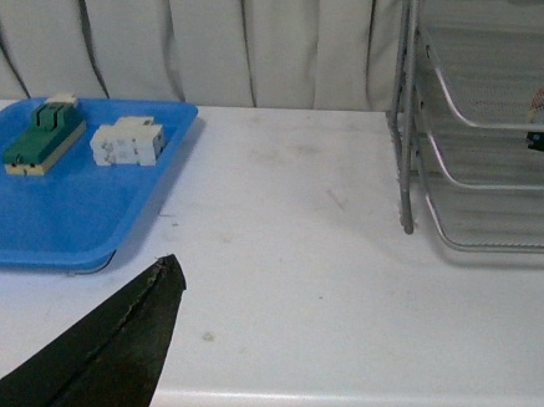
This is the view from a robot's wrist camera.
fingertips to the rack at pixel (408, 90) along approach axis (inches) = 16
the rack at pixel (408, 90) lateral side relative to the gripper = right
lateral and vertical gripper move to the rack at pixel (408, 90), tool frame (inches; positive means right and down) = [3, 5]
